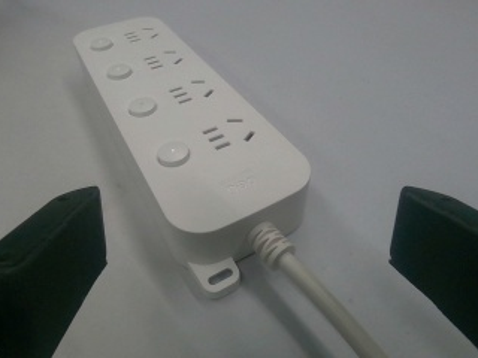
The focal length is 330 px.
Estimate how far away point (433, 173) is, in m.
0.18
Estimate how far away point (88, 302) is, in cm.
13.7
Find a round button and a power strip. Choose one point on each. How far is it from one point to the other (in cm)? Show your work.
Round button: pixel (174, 152), depth ≈ 14.7 cm
Power strip: pixel (226, 173), depth ≈ 14.1 cm
Offset across the image ≈ 2.5 cm
Depth offset = 14.7 - 14.1 = 0.6 cm
Straight-line distance = √(offset across the image² + depth offset²) = √(2.5² + 0.6²) = 2.6 cm
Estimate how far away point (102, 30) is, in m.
0.24
